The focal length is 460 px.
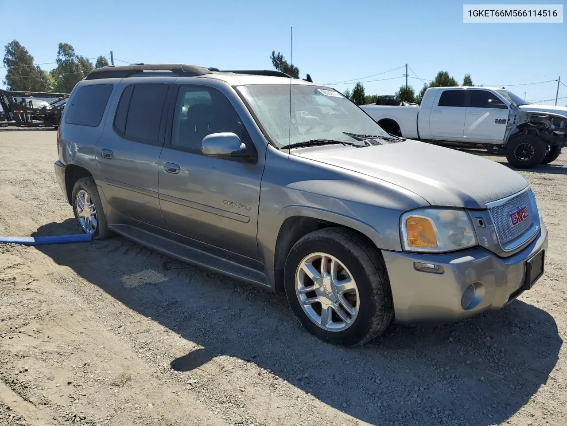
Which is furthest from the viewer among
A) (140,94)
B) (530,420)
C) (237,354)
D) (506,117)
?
(506,117)

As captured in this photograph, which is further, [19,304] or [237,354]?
[19,304]

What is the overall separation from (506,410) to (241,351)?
1652 millimetres

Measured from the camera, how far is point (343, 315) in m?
3.12

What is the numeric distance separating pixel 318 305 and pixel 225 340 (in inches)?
28.3

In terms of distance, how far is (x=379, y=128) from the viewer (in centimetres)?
459

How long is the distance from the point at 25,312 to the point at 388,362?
2829 mm

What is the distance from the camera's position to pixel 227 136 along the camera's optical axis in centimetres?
339

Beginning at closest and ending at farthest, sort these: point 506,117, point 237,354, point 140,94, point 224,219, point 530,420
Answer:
point 530,420
point 237,354
point 224,219
point 140,94
point 506,117

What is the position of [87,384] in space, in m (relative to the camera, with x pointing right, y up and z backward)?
(-1.18, -1.03, -2.77)

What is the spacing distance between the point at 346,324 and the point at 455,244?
89cm

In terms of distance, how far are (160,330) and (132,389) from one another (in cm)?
73

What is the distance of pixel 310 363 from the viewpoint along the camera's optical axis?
301 cm

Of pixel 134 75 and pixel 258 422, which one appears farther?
pixel 134 75

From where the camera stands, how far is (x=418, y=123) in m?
13.4

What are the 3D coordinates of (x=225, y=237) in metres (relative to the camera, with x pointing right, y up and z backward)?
(-0.47, -0.20, -3.76)

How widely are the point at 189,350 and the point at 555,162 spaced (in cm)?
1292

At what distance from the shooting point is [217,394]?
2705 mm

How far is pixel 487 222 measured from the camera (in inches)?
112

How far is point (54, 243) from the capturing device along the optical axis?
5.30m

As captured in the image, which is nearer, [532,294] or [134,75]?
[532,294]

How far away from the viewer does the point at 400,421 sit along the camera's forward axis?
2484 millimetres

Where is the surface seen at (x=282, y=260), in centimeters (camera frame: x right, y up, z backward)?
(-1, -35, -346)
